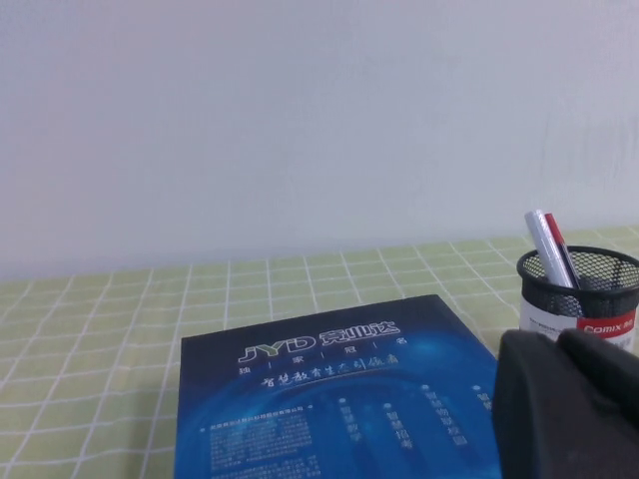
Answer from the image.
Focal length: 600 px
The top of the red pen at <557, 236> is 12.5 cm above the table.
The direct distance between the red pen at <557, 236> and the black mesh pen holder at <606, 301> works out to 6.8 cm.
